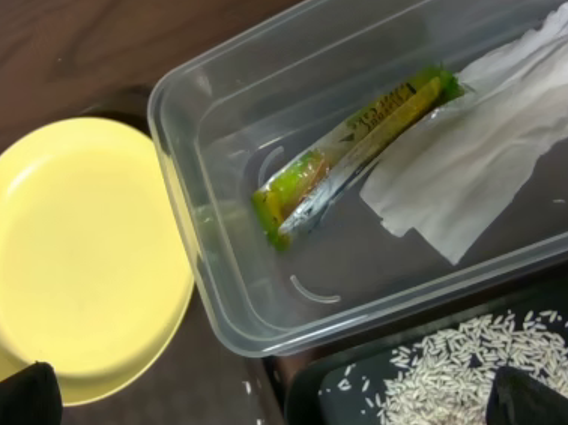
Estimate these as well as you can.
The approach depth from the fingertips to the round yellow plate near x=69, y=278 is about twenty-one centimetres.
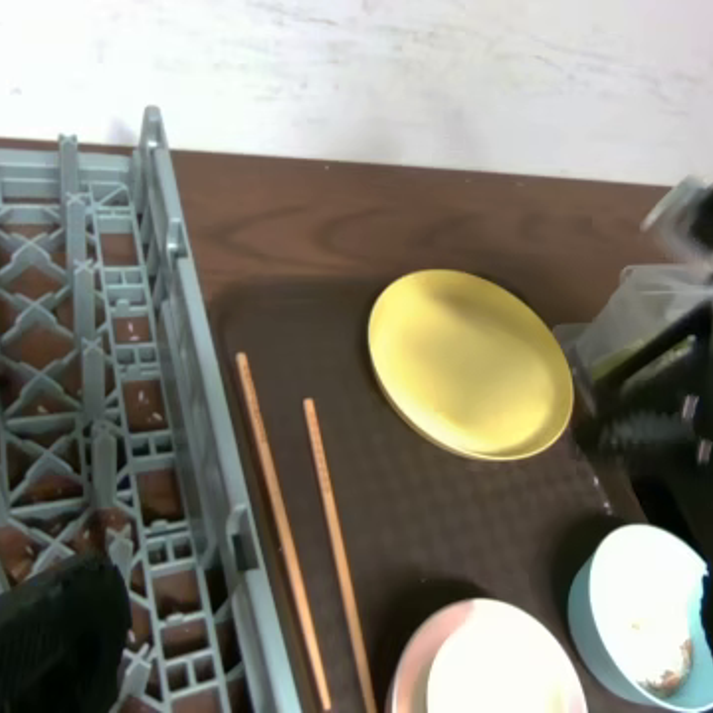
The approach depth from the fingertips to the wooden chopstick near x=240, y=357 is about thirty-five centimetres.
